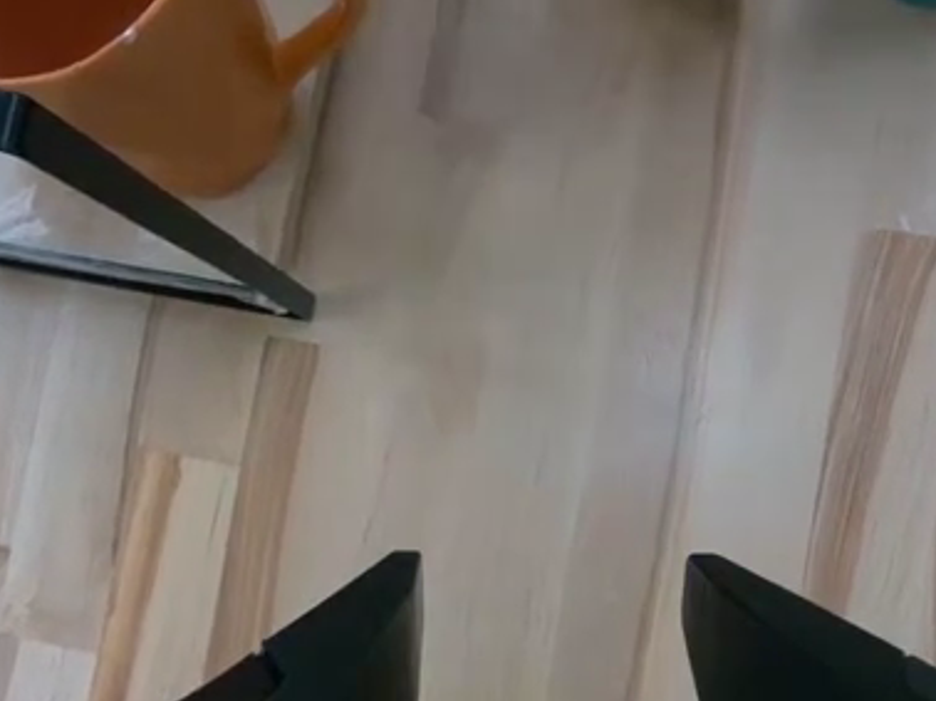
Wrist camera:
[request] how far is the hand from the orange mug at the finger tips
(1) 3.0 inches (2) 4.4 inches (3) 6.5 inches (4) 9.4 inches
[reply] 3
